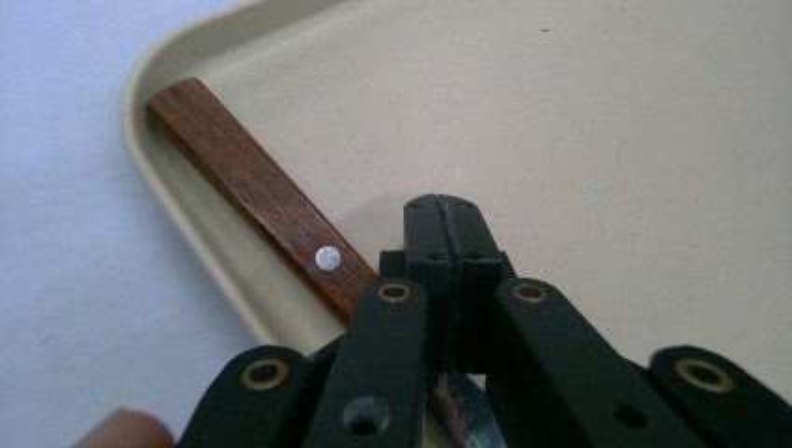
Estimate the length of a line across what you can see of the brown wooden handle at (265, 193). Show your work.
Physical size ≈ 1.5 cm
Edge pixels: (242, 216), (286, 175)
Size in pixels = √((286 - 242)² + (216 - 175)²) = 60 px
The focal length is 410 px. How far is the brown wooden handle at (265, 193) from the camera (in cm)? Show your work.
Depth = focal length × physical size / size in pixels = 410 × 1.5 / 60 = 10.2 cm
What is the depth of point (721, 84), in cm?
16.7
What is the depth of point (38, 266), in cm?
9.8
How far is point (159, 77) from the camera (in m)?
0.110
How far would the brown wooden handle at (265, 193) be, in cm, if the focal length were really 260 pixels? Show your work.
Depth = focal length × physical size / size in pixels = 260 × 1.5 / 60 = 6.5 cm
